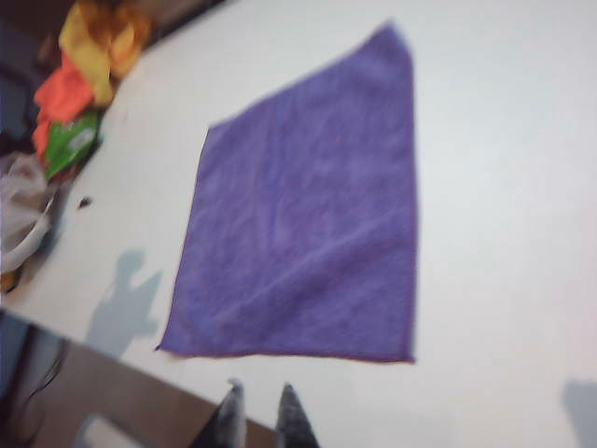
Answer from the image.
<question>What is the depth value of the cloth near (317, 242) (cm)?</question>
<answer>approx. 35.8 cm</answer>
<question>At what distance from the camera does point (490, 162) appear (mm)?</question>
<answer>approx. 282 mm</answer>
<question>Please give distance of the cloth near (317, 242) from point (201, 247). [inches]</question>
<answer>approx. 6.7 in</answer>
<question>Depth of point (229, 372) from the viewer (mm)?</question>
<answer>approx. 378 mm</answer>
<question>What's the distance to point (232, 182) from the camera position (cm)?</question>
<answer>approx. 47.6 cm</answer>
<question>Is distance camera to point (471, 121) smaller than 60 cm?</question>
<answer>yes</answer>
